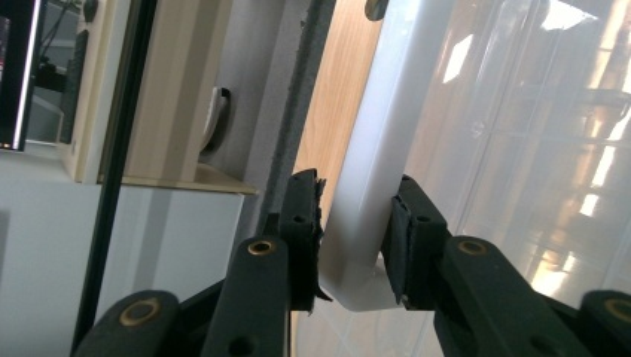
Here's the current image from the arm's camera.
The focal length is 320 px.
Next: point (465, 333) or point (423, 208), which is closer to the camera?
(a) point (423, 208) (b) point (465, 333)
b
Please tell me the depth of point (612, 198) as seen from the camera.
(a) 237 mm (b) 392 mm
a
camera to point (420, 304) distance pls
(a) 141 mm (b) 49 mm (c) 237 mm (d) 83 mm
d
